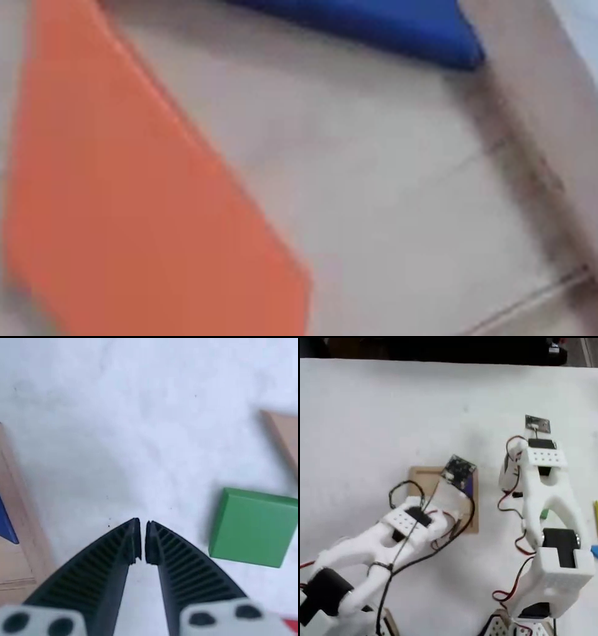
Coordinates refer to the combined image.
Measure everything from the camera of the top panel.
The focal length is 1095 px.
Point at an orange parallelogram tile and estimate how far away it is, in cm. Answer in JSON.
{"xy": [144, 234], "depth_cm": 12.5}
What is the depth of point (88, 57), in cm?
12.4
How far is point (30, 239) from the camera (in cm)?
12.6
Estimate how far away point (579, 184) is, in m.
0.131
